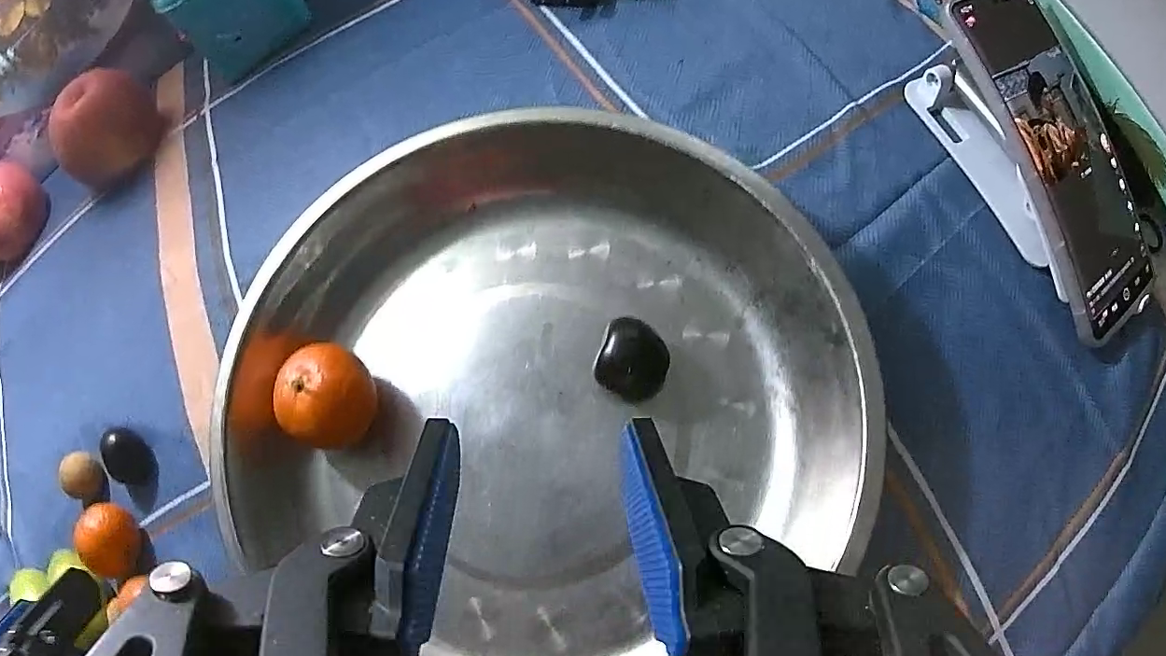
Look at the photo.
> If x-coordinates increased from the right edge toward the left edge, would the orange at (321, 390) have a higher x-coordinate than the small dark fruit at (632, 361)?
Yes.
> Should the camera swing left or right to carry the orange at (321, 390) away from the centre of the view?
Right.
